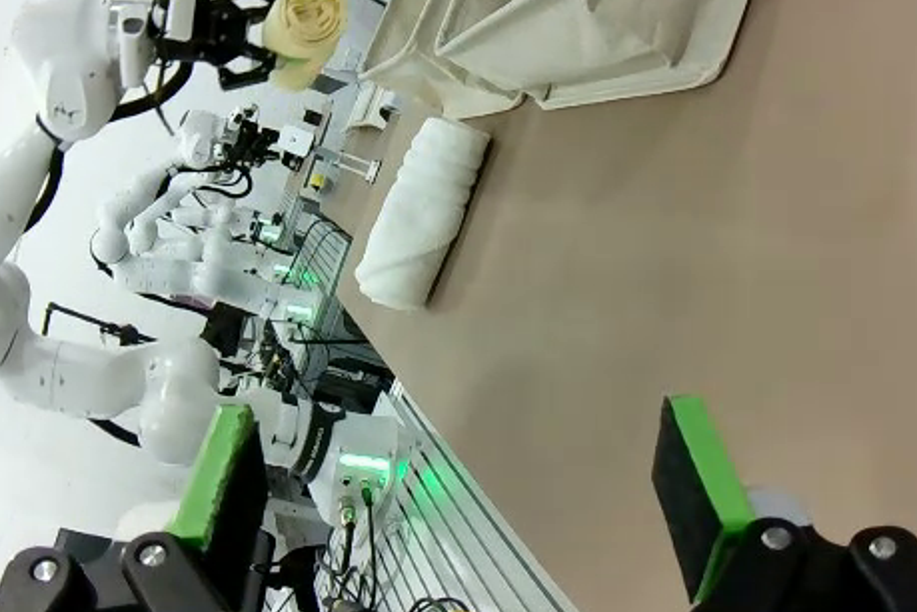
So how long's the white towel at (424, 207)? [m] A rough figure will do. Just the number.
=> 0.21
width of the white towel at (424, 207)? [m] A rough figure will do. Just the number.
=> 0.08
